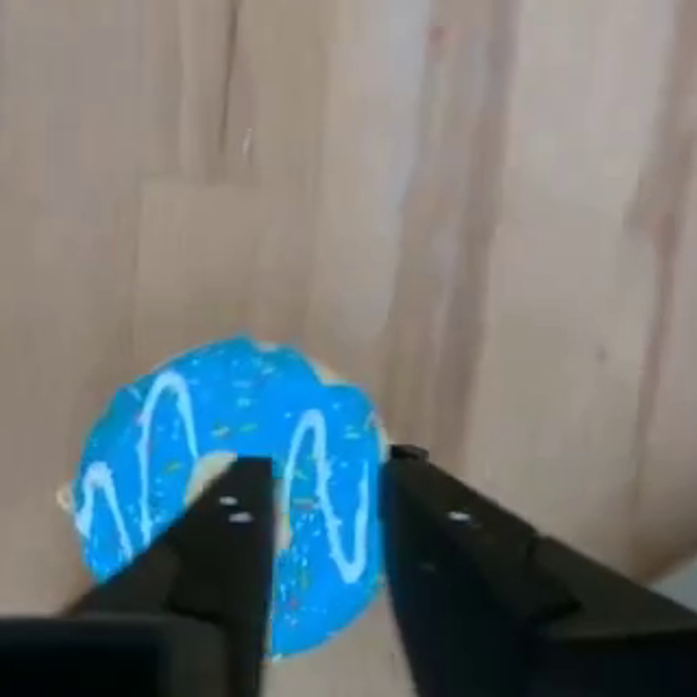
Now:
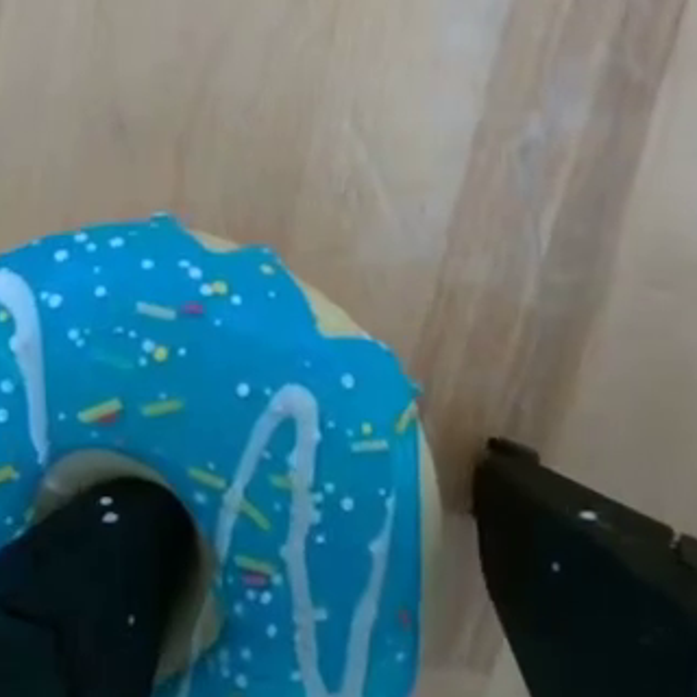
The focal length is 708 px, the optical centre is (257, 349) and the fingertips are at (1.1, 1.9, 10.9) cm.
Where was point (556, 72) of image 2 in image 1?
[436, 232]
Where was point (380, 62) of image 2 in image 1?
[341, 243]
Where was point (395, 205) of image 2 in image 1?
[358, 312]
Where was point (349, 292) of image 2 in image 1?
[337, 360]
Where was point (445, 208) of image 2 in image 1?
[385, 310]
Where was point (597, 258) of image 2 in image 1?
[473, 326]
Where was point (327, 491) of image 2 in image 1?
[333, 459]
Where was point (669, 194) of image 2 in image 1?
[507, 287]
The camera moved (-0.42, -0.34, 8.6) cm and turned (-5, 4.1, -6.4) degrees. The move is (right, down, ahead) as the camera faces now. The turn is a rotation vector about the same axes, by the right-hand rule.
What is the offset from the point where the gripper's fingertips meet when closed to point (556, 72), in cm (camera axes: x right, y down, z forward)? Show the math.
In image 1: (436, 232)
Lens distortion: small
Without the rotation = (436, 232) rotated by (5, -4.1, 6.4) degrees = (401, 188)
Shift in x = 401 − 556 = -155 px
Pixels from centre = 401 − 257 = 144 px
Depth = (focal length × move right − pixels from centre × move ahead) / shift = (708 × (-0.42) − 144 × 8.6) / (-155) = (-297.36 − 1238.4) / (-155) = -1535.76 / (-155) = 9.9 cm
Right of the camera = (x − centre x) × depth / focal length = (556 − 257) × 9.9 / 708 = 4.2 cm
Down from the camera = (y − centre y) × depth / focal length = (72 − 349) × 9.9 / 708 = -3.9 cm
Offset = (right, down, depth) − fingertips = (4.2, -3.9, 9.9) − (1.1, 1.9, 10.9) = (3.1, -5.8, -1.0) cm
Between the fingers? no
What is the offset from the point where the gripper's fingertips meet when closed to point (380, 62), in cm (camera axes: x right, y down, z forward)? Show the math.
In image 1: (341, 243)
Lens distortion: small
Without the rotation = (341, 243) rotated by (5, -4.1, 6.4) degrees = (306, 187)
Shift in y = 187 − 62 = 125 px
Pixels from centre = 187 − 349 = -162 px
Depth = (focal length × move down − pixels from centre × move ahead) / shift = (708 × (-0.34) − (-162) × 8.6) / 125 = (-240.72 − (-1393.2)) / 125 = 1152.48 / 125 = 9.2 cm
Right of the camera = (x − centre x) × depth / focal length = (380 − 257) × 9.2 / 708 = 1.6 cm
Down from the camera = (y − centre y) × depth / focal length = (62 − 349) × 9.2 / 708 = -3.7 cm
Offset = (right, down, depth) − fingertips = (1.6, -3.7, 9.2) − (1.1, 1.9, 10.9) = (0.5, -5.6, -1.7) cm
Between the fingers? no
